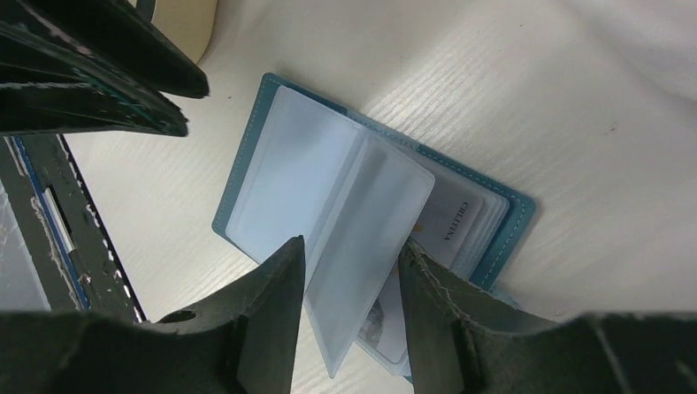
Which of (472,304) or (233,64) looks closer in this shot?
(472,304)

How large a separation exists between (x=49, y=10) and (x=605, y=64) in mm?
212

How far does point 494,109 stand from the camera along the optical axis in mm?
164

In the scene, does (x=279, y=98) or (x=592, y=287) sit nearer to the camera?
(x=592, y=287)

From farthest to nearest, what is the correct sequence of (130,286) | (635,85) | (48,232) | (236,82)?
(48,232), (130,286), (236,82), (635,85)

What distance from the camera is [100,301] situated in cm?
32.4

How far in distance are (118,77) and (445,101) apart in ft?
0.437

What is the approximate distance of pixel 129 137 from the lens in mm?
295

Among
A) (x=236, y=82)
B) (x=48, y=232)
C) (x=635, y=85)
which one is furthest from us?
(x=48, y=232)

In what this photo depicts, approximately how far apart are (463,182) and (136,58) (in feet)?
0.480

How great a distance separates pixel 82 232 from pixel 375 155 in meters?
0.296

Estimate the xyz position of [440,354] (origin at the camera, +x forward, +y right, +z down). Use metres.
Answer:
(0.070, 0.017, 0.029)

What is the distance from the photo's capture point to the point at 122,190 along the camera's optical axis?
0.992ft

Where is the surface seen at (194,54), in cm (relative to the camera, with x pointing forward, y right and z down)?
(23.1, -9.3, -8.6)

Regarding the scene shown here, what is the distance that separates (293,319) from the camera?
111 mm

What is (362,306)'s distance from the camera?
0.155 meters

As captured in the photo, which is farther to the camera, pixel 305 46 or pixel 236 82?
pixel 236 82

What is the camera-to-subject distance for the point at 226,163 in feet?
0.801

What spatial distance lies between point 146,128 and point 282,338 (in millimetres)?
111

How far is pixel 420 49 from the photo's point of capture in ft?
0.588

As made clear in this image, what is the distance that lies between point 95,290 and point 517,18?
0.367m

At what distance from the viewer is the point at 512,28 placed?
159 mm

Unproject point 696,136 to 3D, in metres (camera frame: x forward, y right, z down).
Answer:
(0.131, 0.122, -0.021)
